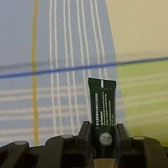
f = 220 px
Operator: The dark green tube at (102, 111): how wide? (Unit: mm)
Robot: 15 millimetres
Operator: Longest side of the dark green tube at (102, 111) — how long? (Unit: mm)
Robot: 49 millimetres
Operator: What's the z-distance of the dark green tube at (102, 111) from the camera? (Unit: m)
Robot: 0.129 metres
